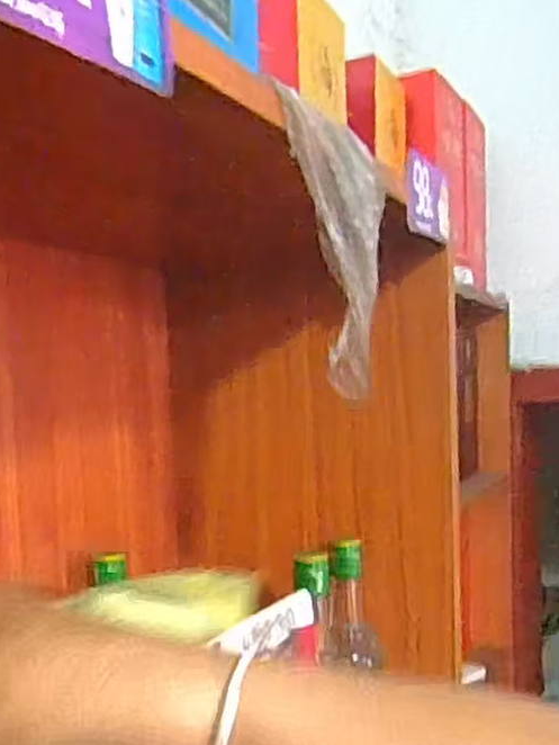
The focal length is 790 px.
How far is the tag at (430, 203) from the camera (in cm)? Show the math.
Opposite edges: (426, 157), (428, 239)
True span ≈ 6.5 cm
Span in the image = √((428 − 426)² + (239 − 157)²) = 82 px
Distance from the camera = focal length × true span / span in the image = 790 × 6.5 / 82 = 62.6 cm
